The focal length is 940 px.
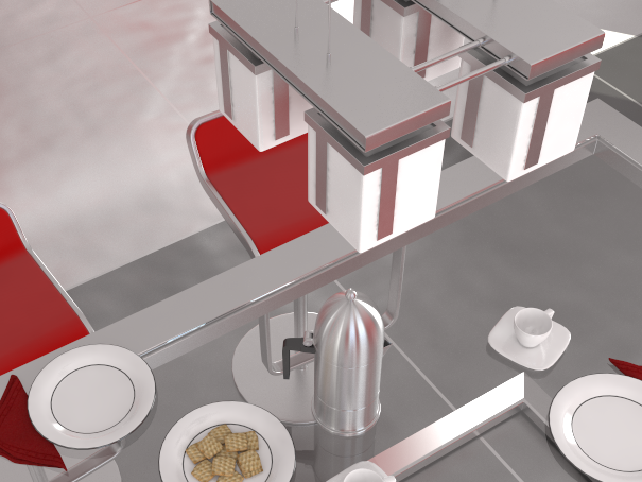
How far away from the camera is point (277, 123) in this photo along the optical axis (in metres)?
1.09

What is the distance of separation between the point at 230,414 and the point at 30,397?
339 mm

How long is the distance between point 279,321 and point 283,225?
0.58 metres

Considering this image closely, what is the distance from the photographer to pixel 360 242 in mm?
980

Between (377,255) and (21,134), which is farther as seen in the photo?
(21,134)

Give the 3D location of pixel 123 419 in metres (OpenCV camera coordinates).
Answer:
(-0.32, 0.29, 1.52)

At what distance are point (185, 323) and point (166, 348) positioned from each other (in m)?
0.07

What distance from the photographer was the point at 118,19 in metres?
4.24

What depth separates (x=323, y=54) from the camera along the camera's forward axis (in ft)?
3.20

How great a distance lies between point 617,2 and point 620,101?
0.73 metres

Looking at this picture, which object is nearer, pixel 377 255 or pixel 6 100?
pixel 377 255

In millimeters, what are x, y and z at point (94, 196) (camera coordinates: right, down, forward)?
(-826, -162, 3391)

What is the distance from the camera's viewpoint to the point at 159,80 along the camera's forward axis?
390 cm

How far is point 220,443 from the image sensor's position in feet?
4.85

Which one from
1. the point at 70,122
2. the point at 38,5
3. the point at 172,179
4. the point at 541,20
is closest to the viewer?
the point at 541,20

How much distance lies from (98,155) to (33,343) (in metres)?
1.70

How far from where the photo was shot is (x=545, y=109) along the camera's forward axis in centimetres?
102

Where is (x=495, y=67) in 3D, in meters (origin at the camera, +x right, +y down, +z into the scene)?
(0.17, -0.17, 0.98)

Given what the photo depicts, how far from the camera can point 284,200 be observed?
2285 mm

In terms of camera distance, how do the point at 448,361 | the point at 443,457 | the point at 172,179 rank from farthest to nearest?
the point at 172,179, the point at 448,361, the point at 443,457

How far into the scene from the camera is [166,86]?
387 centimetres

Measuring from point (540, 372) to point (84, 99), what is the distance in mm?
2703

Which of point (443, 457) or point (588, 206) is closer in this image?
point (443, 457)
